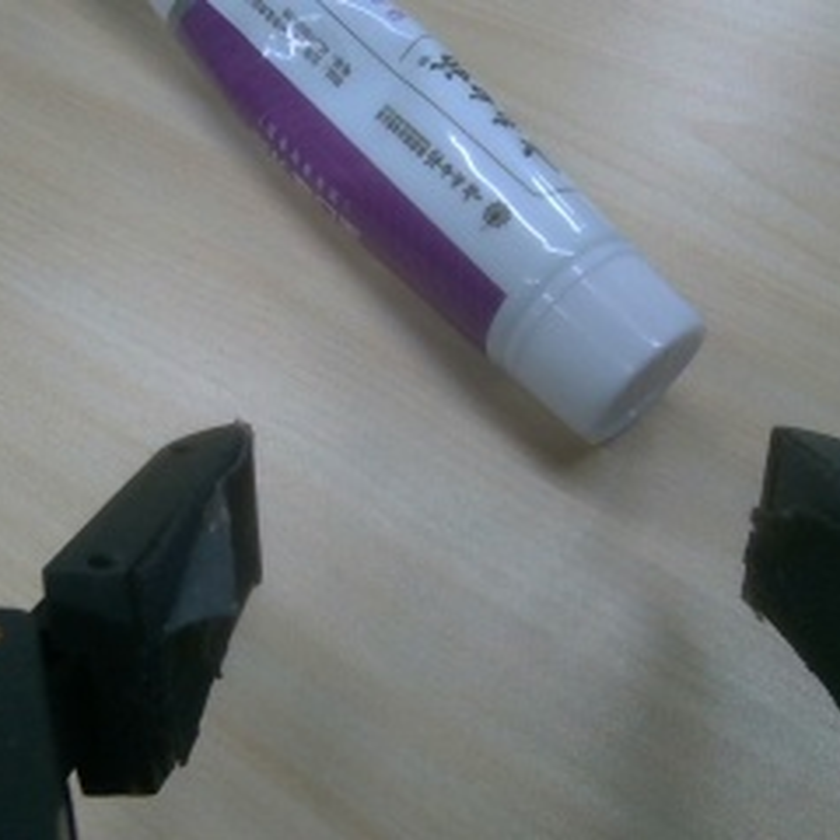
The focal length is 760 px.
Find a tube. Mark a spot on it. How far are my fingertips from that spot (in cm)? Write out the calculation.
Where the fingertips would meet: at (496, 464), depth: about 11.2 cm
Tube: at (372, 113), depth: about 13.7 cm
Ahead = object depth - fingertip depth = 13.7 - 11.2 = 2.5 cm
Right of the fingertips: about -2.0 cm
Down from the fingertips: about -6.2 cm
Distance = sqrt(ahead^2 + right^2 + down^2) = sqrt(2.5^2 + (-2.0)^2 + (-6.2)^2) = 7.0 cm
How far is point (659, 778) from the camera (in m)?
0.112
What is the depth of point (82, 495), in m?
0.132
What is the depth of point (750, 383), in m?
0.143
